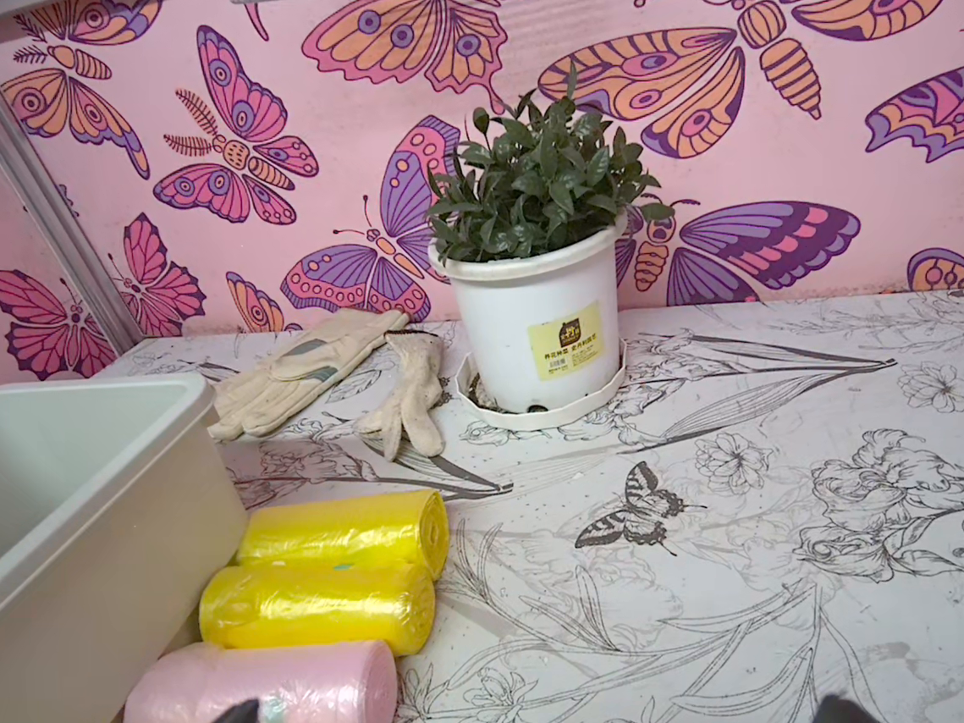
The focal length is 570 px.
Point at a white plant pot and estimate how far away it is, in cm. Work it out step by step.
Pixel: (537, 306)
Edges: (469, 341), (617, 311)
Size in pixels = √((617 - 469)² + (341 - 311)²) = 151 px
Actual size ≈ 12.7 cm
Depth = focal length × actual size / size in pixels = 570 × 12.7 / 151 = 47.9 cm
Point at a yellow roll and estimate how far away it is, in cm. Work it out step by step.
Pixel: (311, 603)
Edges: (200, 609), (434, 609)
Size in pixels = 434 - 200 = 234 px
Actual size ≈ 13.7 cm
Depth = focal length × actual size / size in pixels = 570 × 13.7 / 234 = 33.4 cm
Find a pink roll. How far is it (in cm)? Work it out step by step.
Pixel: (323, 691)
Edges: (129, 695), (397, 695)
Size in pixels = 397 - 129 = 268 px
Actual size ≈ 14.2 cm
Depth = focal length × actual size / size in pixels = 570 × 14.2 / 268 = 30.2 cm
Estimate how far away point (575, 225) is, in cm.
43.0
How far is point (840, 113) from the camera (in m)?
0.53
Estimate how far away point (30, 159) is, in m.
0.74
